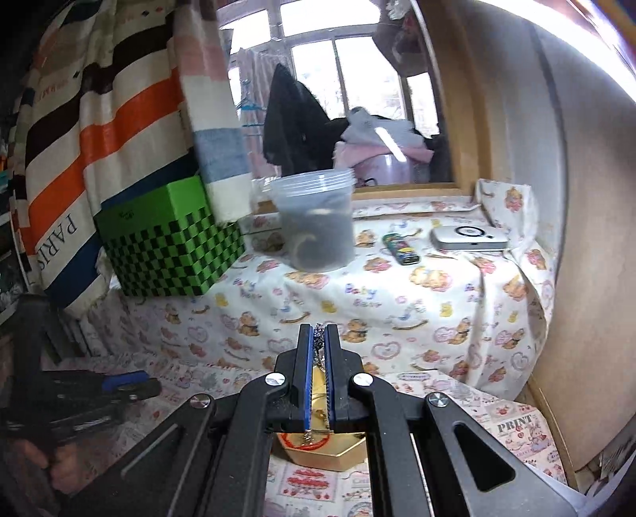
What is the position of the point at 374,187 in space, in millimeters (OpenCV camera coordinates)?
(89, -128, 365)

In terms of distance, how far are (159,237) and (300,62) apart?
2.647 feet

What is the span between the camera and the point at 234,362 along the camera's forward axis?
335 mm

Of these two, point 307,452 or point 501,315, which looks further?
point 501,315

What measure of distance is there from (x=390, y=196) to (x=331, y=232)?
153mm

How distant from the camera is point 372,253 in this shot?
28.9 cm

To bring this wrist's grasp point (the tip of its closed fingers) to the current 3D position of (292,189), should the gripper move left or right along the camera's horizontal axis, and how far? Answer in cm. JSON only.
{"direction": "left", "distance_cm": 2.6}

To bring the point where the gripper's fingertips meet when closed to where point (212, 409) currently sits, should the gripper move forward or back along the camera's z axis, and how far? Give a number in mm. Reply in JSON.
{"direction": "back", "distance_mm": 69}

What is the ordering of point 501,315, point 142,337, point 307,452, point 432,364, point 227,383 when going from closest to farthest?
point 307,452, point 501,315, point 432,364, point 227,383, point 142,337

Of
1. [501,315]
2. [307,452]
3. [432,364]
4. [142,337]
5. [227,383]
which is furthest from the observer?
[142,337]

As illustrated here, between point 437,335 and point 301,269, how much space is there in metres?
0.176

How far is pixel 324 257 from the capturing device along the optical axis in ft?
0.854

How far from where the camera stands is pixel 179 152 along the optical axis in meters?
0.306

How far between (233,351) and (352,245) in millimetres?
223

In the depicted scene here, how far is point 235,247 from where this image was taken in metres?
0.342

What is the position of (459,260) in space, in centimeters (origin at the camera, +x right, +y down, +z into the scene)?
(15.0, -0.8, 22.9)

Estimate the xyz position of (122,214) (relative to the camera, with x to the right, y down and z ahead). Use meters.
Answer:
(-0.241, -0.065, 0.224)

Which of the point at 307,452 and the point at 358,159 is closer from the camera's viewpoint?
the point at 307,452

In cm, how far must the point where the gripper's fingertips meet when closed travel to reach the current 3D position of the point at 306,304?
13.8

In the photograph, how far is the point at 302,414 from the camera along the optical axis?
67 millimetres

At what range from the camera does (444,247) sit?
25.6cm

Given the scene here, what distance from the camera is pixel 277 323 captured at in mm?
284

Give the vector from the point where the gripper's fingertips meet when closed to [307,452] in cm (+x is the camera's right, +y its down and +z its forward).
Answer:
(-1.0, 12.1, 3.6)

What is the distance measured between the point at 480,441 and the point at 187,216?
0.286m

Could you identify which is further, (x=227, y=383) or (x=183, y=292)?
(x=227, y=383)

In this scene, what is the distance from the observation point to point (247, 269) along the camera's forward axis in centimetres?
30.1

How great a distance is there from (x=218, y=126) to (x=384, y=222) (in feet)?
0.816
